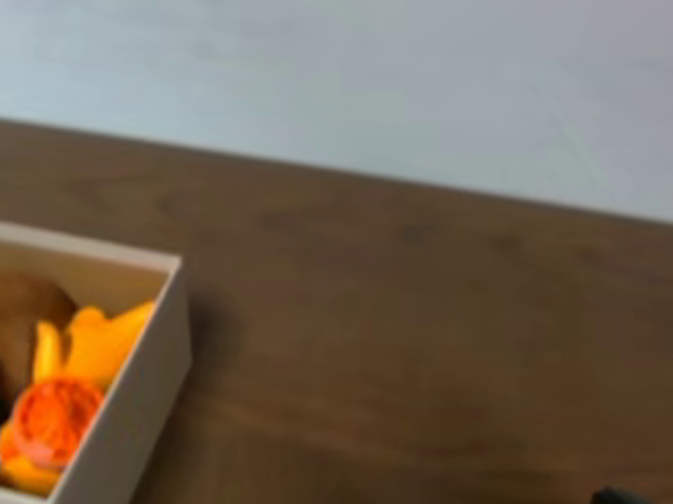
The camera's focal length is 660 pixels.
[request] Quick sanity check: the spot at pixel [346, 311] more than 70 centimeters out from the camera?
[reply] Nope
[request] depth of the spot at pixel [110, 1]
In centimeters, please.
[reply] It's 63.9 centimeters away.
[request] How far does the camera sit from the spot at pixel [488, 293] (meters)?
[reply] Around 0.581 meters.
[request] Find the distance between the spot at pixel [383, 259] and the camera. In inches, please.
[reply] Somewhere near 23.8 inches.
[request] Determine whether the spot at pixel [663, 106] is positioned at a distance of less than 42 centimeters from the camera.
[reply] Nope
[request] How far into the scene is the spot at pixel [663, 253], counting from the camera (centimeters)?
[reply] Its depth is about 64.7 centimeters.
